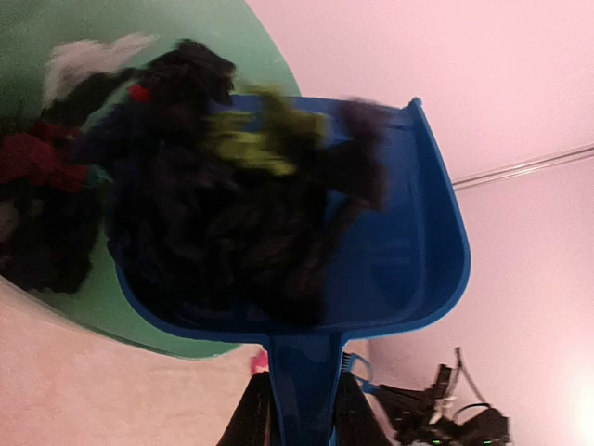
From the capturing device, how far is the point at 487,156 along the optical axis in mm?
775

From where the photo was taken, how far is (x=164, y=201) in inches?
3.76

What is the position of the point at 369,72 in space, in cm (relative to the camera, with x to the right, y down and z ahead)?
(12.0, -25.0, 49.8)

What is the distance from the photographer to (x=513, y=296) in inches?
29.61

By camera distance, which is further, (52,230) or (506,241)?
(506,241)

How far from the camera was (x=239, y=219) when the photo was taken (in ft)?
0.325

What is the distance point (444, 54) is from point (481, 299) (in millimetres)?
663

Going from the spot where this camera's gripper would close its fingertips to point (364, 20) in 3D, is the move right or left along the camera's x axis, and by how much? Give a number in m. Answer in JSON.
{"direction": "right", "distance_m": 0.092}

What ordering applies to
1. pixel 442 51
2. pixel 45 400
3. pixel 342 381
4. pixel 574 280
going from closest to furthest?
pixel 342 381 < pixel 45 400 < pixel 442 51 < pixel 574 280

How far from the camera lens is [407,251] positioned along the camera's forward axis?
120 mm

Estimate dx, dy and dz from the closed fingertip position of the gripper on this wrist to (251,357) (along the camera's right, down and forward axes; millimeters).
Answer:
(-75, 160, 391)

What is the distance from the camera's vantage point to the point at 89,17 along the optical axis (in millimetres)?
185

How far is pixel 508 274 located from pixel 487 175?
0.982 ft

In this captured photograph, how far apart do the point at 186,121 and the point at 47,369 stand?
0.299 metres

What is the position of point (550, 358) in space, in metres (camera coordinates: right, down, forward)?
(0.676, 0.359, 0.641)

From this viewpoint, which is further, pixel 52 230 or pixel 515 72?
pixel 515 72

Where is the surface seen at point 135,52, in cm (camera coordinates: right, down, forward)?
(-12.8, -13.4, 21.2)

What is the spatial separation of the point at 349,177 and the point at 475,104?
2.027ft

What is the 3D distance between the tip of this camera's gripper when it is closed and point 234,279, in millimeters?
40

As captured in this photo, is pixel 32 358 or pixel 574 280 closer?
pixel 32 358

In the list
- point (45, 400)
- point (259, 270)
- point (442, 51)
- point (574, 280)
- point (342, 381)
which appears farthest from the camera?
point (574, 280)

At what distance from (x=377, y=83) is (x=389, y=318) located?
0.509 metres

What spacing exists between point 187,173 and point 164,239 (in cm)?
2.2

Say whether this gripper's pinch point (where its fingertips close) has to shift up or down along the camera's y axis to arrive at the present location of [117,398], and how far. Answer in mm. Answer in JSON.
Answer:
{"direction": "down", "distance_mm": 140}

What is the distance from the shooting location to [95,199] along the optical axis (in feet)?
0.915

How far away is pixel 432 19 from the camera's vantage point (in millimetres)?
384

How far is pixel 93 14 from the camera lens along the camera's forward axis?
0.183m
